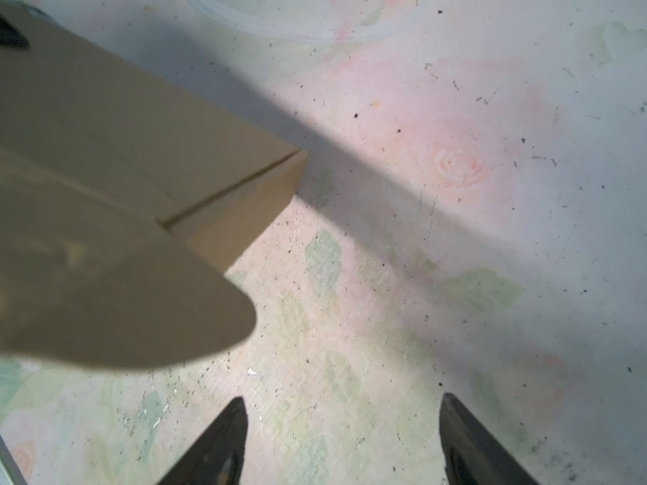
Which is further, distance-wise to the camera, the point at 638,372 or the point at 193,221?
the point at 638,372

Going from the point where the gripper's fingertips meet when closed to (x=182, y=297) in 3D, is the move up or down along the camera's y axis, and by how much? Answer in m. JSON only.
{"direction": "up", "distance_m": 0.042}

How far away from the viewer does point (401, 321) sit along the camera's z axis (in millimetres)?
195

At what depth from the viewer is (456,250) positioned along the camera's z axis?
19.9 cm

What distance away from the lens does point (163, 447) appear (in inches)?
8.31

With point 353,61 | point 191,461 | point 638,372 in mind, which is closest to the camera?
point 191,461

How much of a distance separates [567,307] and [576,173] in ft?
0.310

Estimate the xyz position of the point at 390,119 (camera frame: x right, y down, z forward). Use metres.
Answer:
(0.059, -0.099, 0.238)

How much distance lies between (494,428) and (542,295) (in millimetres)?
90

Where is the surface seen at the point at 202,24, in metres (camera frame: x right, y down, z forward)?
(-0.130, -0.221, 0.316)

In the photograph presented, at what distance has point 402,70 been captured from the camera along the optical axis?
9.74 inches

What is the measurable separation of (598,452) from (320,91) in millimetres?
322

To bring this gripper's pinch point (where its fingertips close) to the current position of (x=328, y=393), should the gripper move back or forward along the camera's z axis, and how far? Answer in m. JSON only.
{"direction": "forward", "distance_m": 0.102}

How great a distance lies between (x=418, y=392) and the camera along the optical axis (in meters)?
0.182

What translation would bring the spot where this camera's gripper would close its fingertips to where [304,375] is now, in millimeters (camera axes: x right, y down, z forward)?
(-18, 39, 109)

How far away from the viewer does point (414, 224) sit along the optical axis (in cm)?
21.0

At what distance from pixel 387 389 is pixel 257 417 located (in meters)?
0.098

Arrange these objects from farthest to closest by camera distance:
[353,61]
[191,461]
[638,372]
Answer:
1. [353,61]
2. [638,372]
3. [191,461]

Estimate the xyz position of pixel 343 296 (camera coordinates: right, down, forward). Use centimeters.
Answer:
(1.7, 4.0, 20.9)

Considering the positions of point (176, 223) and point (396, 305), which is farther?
point (396, 305)

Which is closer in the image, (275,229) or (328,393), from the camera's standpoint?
(328,393)

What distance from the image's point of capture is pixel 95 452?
0.730ft

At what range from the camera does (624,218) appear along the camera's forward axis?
18.0 centimetres

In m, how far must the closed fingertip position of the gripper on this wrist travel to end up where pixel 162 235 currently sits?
0.075

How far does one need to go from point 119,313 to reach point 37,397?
0.304 m

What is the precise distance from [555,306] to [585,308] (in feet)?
0.060

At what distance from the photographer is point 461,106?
0.744ft
